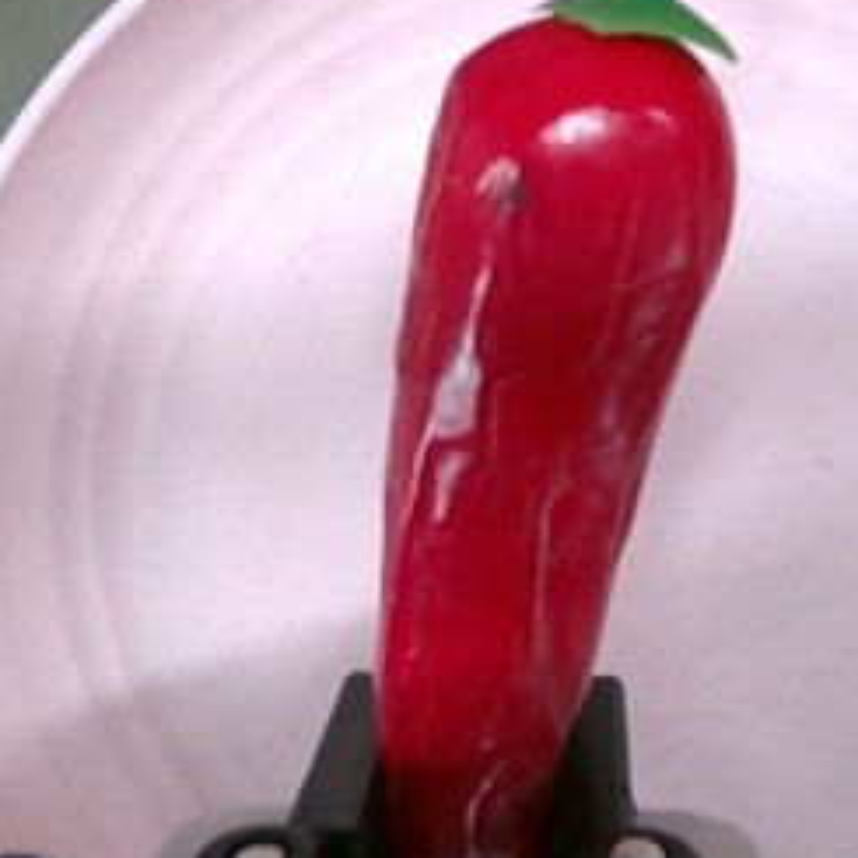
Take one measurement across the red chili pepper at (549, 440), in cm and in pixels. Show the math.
Physical span ≈ 2.5 cm
Edge pixels: (395, 410), (646, 460)
Span in pixels = √((646 − 395)² + (460 − 410)²) = 256 px
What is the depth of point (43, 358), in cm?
19.6
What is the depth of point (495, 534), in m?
0.127
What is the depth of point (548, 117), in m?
0.118
